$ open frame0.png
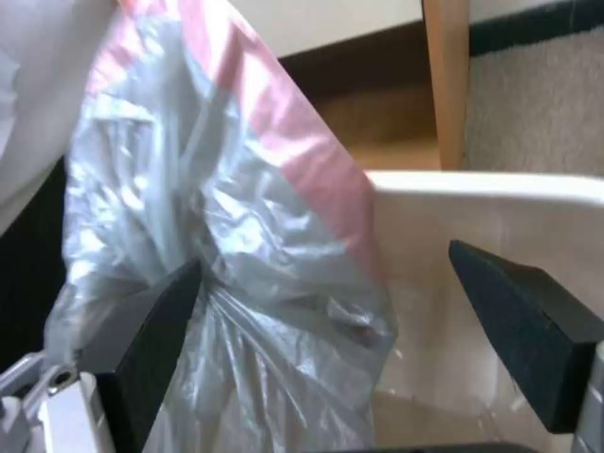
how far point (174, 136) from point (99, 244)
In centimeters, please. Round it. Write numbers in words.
Six centimetres
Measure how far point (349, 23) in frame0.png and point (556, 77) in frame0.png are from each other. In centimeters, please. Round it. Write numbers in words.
Forty-four centimetres
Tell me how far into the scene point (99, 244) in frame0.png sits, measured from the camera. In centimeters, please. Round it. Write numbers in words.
Fifteen centimetres
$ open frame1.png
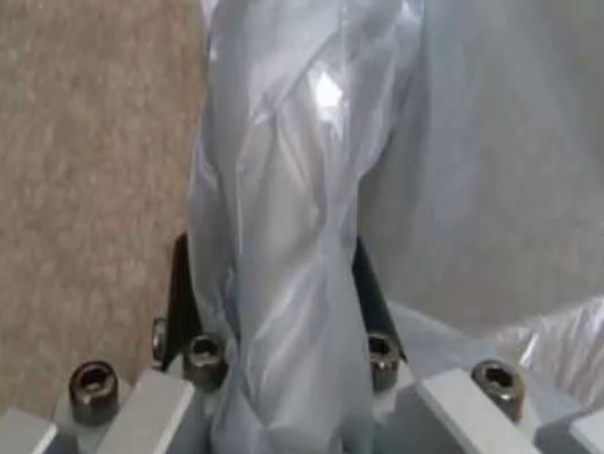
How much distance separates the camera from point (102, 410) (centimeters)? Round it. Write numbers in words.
Nine centimetres
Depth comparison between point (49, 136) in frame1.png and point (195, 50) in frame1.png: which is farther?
Point (195, 50) in frame1.png
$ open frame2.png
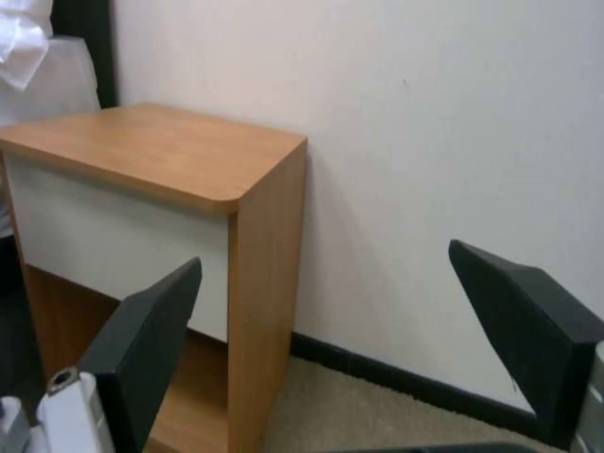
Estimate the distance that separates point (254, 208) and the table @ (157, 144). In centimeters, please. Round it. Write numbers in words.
Twenty centimetres
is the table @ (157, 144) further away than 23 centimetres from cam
Yes
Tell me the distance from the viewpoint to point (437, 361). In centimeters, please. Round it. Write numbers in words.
Seventy-one centimetres
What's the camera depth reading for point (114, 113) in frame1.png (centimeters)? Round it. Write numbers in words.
Thirty-eight centimetres
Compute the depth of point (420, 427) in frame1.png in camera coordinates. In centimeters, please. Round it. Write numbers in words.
Nine centimetres
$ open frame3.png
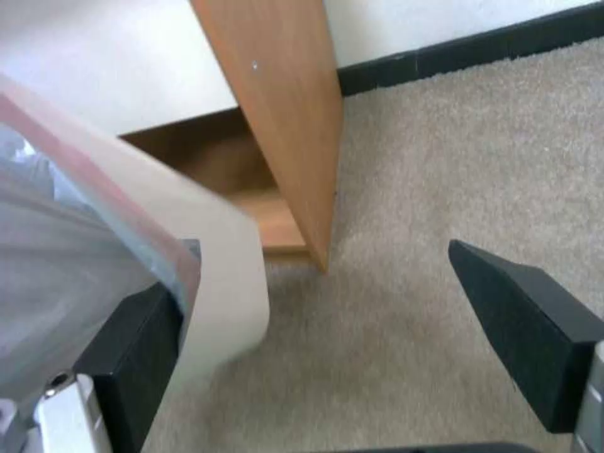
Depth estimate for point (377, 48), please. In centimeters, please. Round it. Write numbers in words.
Fifty-nine centimetres
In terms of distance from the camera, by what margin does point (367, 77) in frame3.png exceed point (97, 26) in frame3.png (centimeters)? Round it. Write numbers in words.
Thirty-seven centimetres
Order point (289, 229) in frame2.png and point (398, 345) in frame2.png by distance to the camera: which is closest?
Point (289, 229) in frame2.png
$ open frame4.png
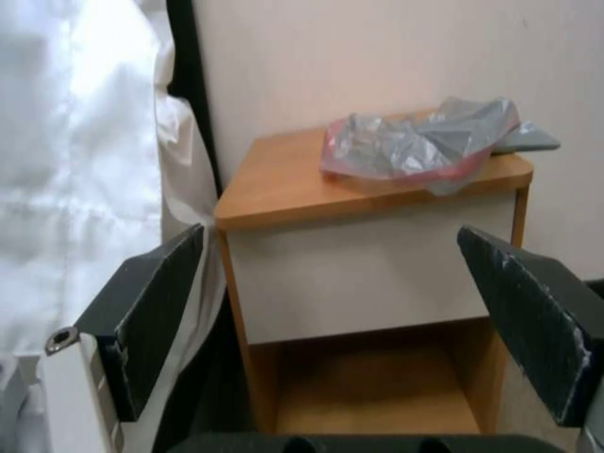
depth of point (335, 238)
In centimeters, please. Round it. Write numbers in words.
Thirty-nine centimetres
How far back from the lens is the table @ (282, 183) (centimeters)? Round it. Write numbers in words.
Forty-three centimetres
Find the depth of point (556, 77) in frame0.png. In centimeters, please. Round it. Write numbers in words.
Fifty-one centimetres
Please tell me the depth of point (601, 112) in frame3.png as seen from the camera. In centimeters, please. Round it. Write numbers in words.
Forty-six centimetres
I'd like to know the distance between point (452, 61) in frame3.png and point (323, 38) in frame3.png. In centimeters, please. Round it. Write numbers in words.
Twenty-five centimetres
